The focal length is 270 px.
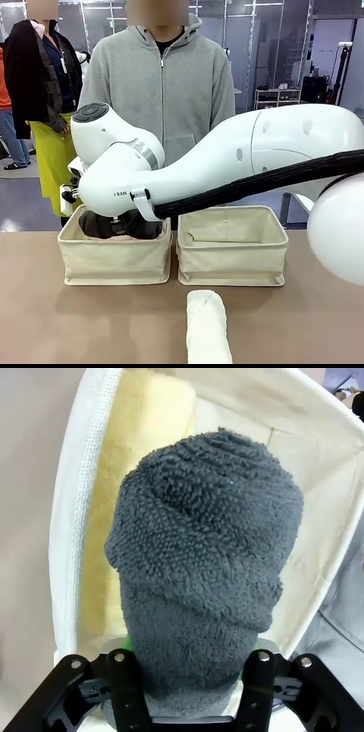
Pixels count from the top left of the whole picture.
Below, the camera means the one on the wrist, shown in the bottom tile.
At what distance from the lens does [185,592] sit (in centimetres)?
8.3

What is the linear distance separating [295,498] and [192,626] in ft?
0.177

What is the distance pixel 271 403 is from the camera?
0.199 metres

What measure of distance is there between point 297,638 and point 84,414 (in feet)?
0.868

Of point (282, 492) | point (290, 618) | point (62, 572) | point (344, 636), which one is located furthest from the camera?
point (344, 636)

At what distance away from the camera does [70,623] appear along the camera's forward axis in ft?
0.444

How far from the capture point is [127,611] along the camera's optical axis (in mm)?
99

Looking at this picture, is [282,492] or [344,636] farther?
[344,636]

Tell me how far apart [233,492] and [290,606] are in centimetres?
22.5

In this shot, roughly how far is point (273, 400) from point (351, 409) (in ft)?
5.361

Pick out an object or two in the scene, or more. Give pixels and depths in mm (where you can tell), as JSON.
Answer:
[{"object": "light yellow towel", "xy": [118, 453]}, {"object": "dark grey towel", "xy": [208, 558], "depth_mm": 81}]

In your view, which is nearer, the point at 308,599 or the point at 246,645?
the point at 246,645

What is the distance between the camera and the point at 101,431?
103 mm

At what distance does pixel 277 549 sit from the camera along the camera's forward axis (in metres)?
0.084

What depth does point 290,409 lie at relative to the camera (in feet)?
0.646

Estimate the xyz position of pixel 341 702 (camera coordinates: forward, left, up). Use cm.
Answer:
(7.2, -5.4, -5.2)

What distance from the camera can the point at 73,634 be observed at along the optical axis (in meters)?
0.139

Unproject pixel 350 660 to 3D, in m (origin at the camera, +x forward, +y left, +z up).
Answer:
(0.375, -0.283, -0.187)
